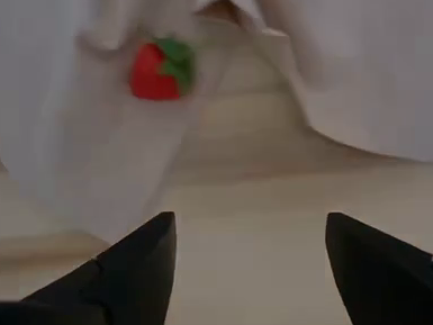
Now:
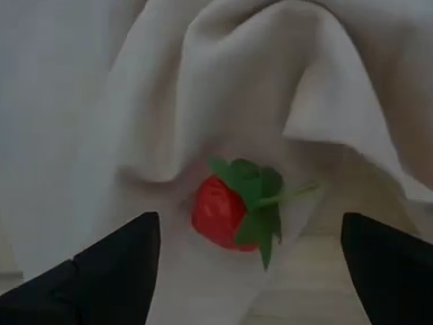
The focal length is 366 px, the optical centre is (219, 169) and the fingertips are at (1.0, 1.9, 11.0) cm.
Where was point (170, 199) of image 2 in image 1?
[115, 68]
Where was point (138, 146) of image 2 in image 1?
[92, 20]
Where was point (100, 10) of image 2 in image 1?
out of view
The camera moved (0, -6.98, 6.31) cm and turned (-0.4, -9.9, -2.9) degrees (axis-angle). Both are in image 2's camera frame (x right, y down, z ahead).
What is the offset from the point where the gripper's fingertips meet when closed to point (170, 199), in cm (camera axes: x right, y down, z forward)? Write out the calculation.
Same point in image 1: (115, 68)
Lens distortion: small
With the camera's turn undone = (115, 68) rotated by (0.4, 9.9, 2.9) degrees = (186, 65)
Shift in y = 65 - 199 = -134 px
Pixels from centre = 65 - 169 = -104 px
Depth = (focal length * move down - pixels from centre * move ahead) / shift = (366 * (-6.98) - (-104) * 6.31) / (-134) = (-2554.68 - (-656.24)) / (-134) = -1898.44 / (-134) = 14.2 cm
Right of the camera = (x - centre x) * depth / focal length = (170 - 219) * 14.2 / 366 = -1.9 cm
Down from the camera = (y - centre y) * depth / focal length = (199 - 169) * 14.2 / 366 = 1.2 cm
Offset = (right, down, depth) - fingertips = (-1.9, 1.2, 14.2) - (1.0, 1.9, 11.0) = (-2.9, -0.7, 3.2) cm
Between the fingers? no
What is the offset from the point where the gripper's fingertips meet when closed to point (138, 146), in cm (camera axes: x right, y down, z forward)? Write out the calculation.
Same point in image 1: (92, 20)
Lens distortion: small
With the camera's turn undone = (92, 20) rotated by (0.4, 9.9, 2.9) degrees = (167, 19)
Shift in y = 19 - 146 = -127 px
Pixels from centre = 19 - 169 = -150 px
Depth = (focal length * move down - pixels from centre * move ahead) / shift = (366 * (-6.98) - (-150) * 6.31) / (-127) = (-2554.68 - (-946.5)) / (-127) = -1608.18 / (-127) = 12.7 cm
Right of the camera = (x - centre x) * depth / focal length = (138 - 219) * 12.7 / 366 = -2.8 cm
Down from the camera = (y - centre y) * depth / focal length = (146 - 169) * 12.7 / 366 = -0.8 cm
Offset = (right, down, depth) - fingertips = (-2.8, -0.8, 12.7) - (1.0, 1.9, 11.0) = (-3.8, -2.7, 1.7) cm
Between the fingers? no
